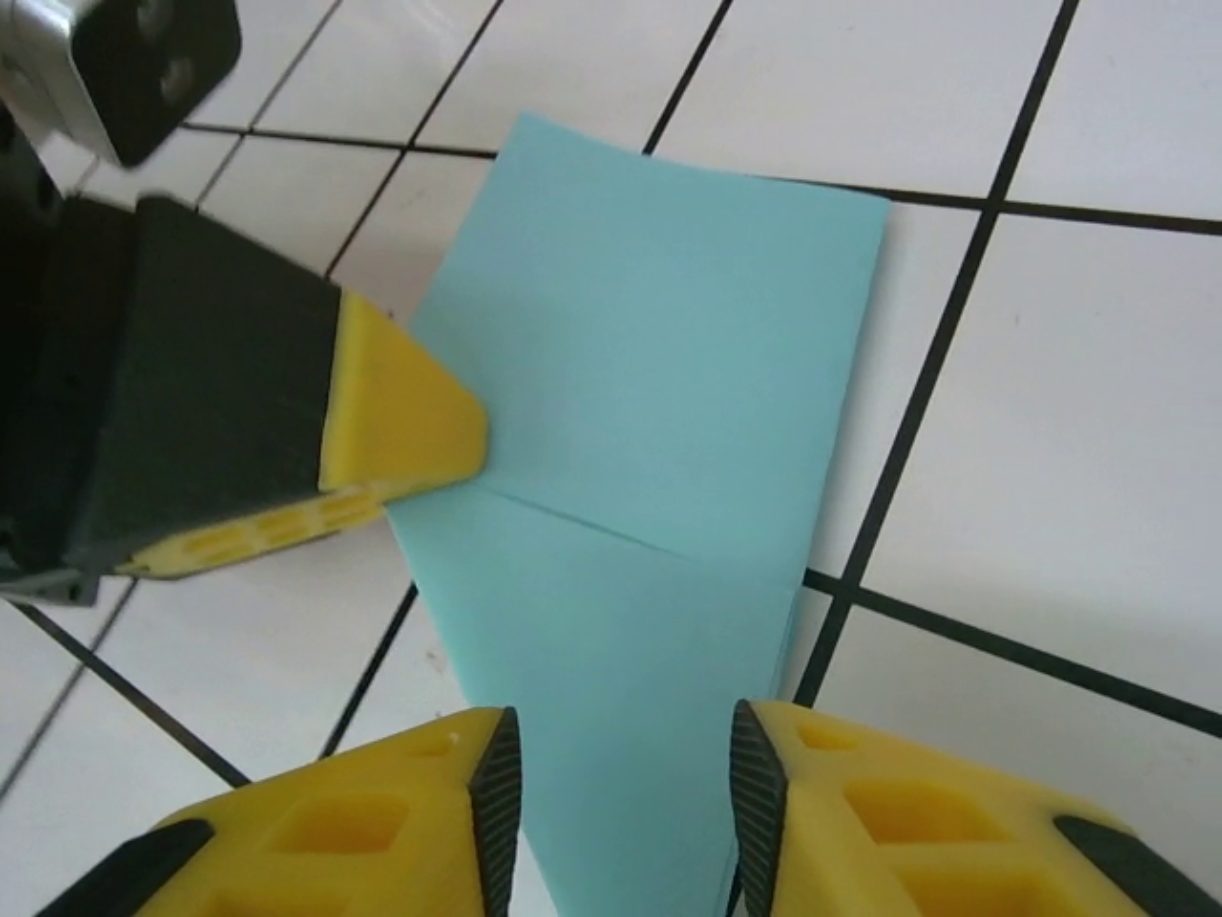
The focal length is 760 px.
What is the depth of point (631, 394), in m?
0.18
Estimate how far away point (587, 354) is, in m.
0.18
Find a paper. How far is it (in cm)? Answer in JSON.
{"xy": [646, 319], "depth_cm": 18.7}
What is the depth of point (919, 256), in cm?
18.0
